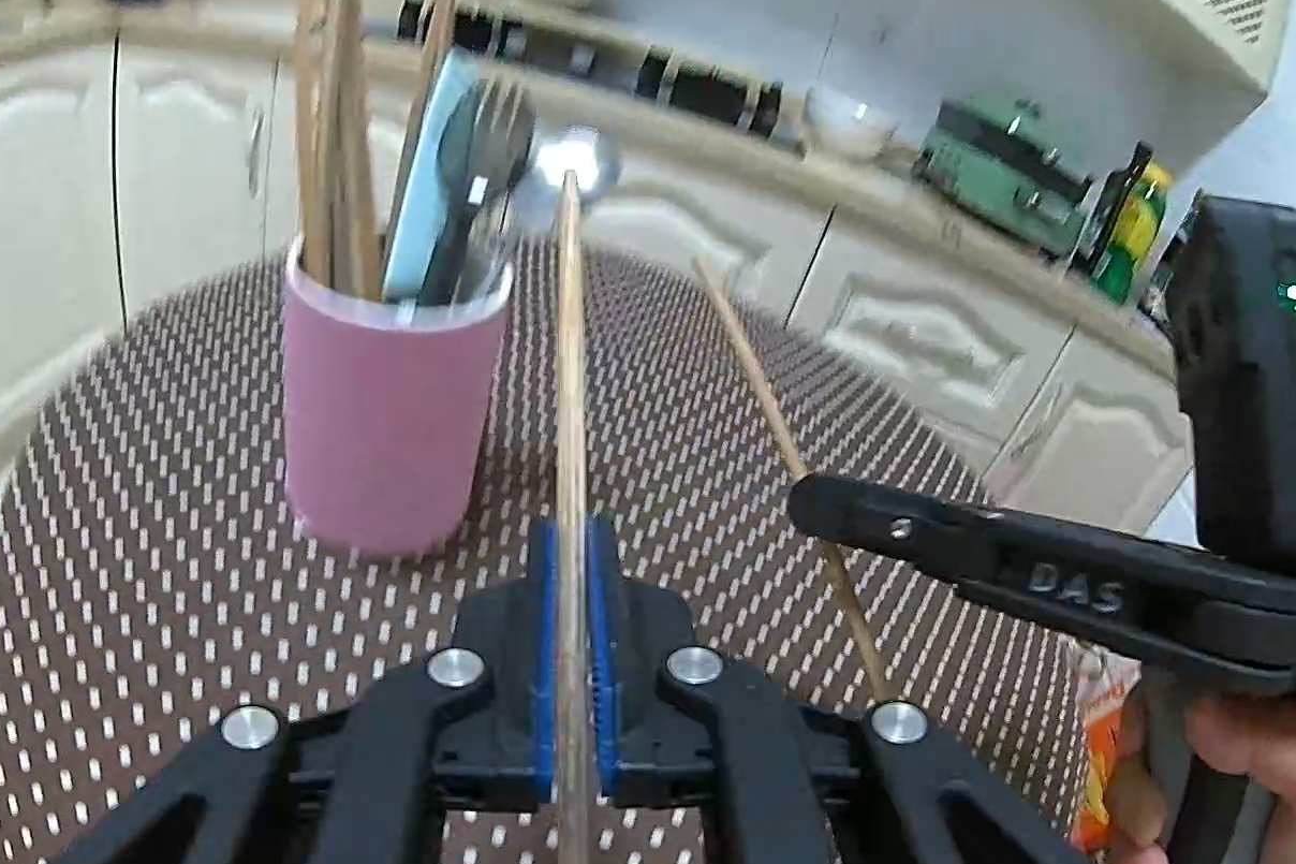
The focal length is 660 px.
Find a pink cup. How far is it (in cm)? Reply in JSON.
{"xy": [387, 391], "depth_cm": 20.2}
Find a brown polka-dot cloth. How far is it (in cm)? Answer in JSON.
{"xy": [149, 589], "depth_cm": 19.5}
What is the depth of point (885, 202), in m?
0.709
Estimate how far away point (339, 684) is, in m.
0.191
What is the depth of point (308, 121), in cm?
21.5
